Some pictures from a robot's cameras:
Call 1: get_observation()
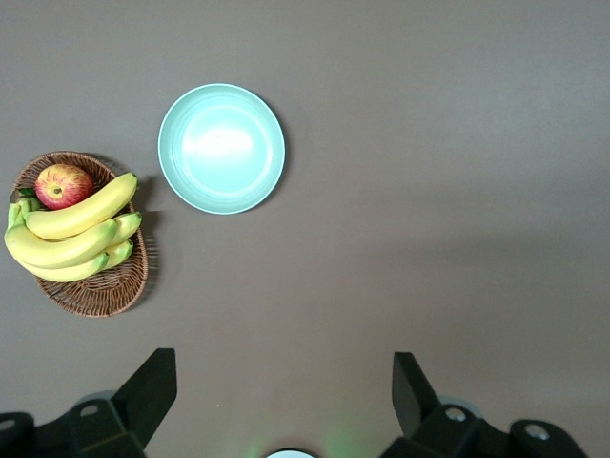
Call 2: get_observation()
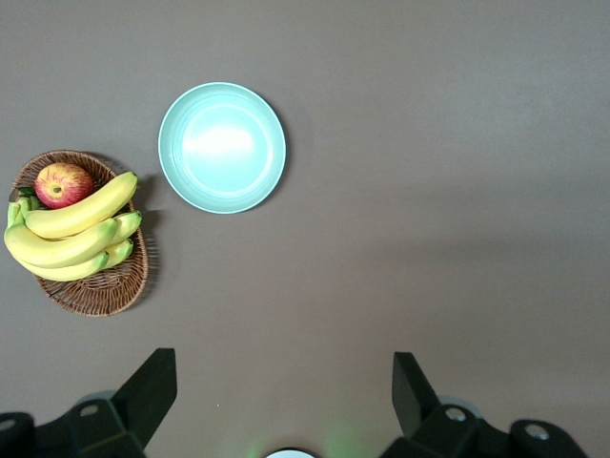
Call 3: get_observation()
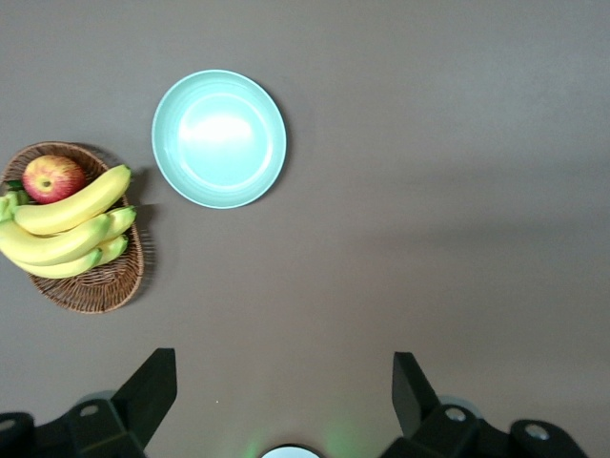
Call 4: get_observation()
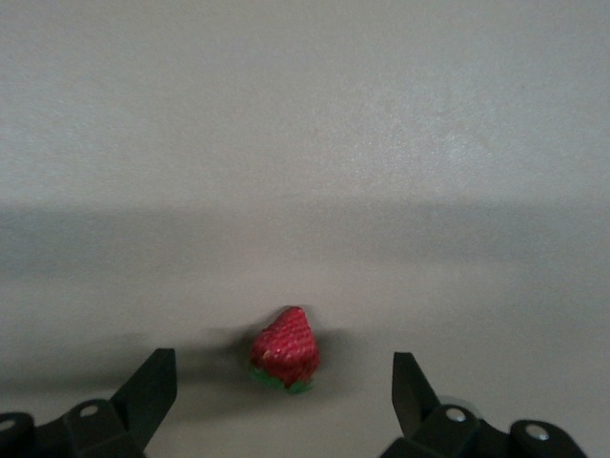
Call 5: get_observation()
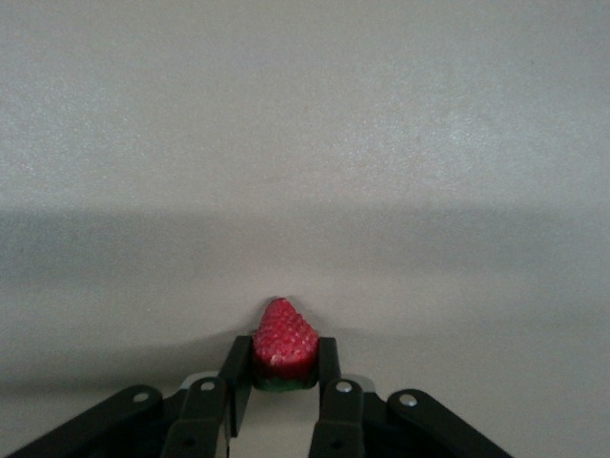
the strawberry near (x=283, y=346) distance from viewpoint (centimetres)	14
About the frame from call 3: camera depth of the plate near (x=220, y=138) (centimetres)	55
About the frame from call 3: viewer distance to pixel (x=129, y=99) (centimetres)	55
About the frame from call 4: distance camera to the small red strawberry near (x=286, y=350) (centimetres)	16
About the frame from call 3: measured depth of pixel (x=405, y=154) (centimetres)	56
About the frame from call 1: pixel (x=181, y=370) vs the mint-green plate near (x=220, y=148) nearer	mint-green plate near (x=220, y=148)
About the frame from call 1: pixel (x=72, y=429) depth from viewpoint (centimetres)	10
